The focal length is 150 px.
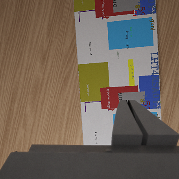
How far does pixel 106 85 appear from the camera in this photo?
0.653 feet

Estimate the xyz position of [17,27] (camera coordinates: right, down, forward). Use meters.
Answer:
(-0.125, -0.108, 0.267)

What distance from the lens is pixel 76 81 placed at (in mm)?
257

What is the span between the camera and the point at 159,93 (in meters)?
0.191

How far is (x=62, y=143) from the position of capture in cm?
26.4

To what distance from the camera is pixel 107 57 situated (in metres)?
0.198

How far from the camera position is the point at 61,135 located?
0.264 m

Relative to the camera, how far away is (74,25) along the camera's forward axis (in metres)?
0.254

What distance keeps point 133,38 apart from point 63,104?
0.152 meters

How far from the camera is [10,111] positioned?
0.901 feet

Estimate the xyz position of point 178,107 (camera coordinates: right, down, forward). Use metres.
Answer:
(0.141, 0.029, 0.237)

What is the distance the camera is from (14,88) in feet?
0.893

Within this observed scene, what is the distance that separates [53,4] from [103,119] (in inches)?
8.13

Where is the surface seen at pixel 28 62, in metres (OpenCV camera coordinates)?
(-0.107, -0.046, 0.267)

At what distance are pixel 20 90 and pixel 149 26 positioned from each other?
0.748 feet
